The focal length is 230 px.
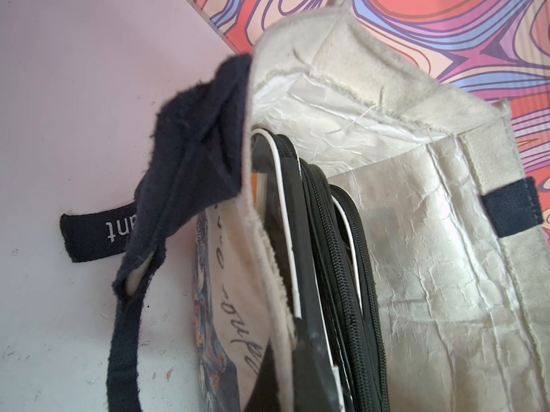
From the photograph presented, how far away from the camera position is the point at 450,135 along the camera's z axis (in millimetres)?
165

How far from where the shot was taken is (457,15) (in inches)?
12.43

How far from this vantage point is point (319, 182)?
5.78 inches

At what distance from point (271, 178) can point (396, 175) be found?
139mm

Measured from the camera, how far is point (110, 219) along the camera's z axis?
20.8cm

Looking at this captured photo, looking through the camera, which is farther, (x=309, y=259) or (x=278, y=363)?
(x=309, y=259)

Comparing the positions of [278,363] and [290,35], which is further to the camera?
[290,35]

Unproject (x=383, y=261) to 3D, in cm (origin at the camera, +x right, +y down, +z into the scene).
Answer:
(12.0, 5.7, 24.9)

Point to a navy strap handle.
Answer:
(200,118)

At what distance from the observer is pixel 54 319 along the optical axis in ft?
0.569

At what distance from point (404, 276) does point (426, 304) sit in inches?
1.19

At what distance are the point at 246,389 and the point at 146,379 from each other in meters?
0.137

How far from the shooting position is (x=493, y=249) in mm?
180

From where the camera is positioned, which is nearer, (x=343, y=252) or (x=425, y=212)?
(x=343, y=252)

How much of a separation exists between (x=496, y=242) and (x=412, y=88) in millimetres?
145

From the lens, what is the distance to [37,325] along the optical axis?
167 millimetres

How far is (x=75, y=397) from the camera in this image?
170mm

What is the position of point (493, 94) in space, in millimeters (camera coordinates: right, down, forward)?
(378, -181, 380)
